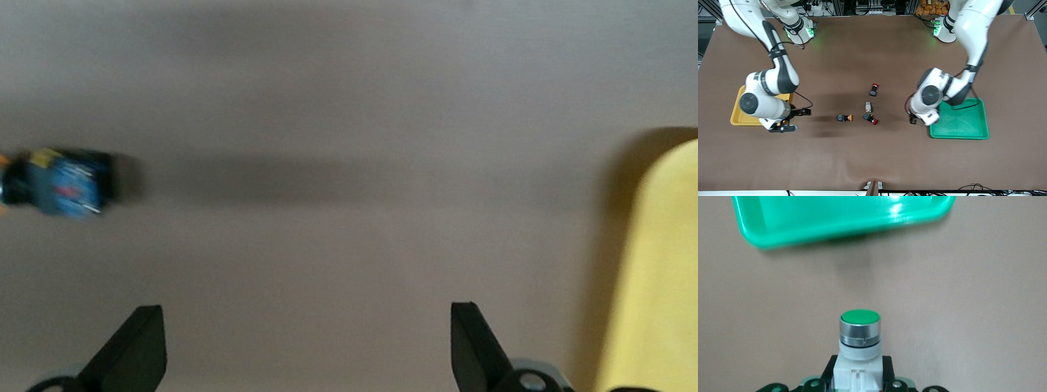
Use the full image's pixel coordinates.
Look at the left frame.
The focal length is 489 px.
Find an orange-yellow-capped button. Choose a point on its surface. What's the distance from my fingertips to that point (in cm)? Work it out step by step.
Where the fingertips would meet: pixel (307, 312), depth ~ 16.4 cm
Orange-yellow-capped button: pixel (37, 182), depth ~ 29.6 cm
Ahead = object depth - fingertip depth = 29.6 - 16.4 = 13.2 cm
Right of the fingertips ~ -17.5 cm
Down from the fingertips ~ -3.1 cm
Straight-line distance = sqrt(ahead**2 + right**2 + down**2) = sqrt(13.2**2 + (-17.5)**2 + (-3.1)**2) = 22.1 cm
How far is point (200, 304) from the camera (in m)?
0.34
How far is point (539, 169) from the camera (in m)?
0.29
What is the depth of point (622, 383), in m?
0.30
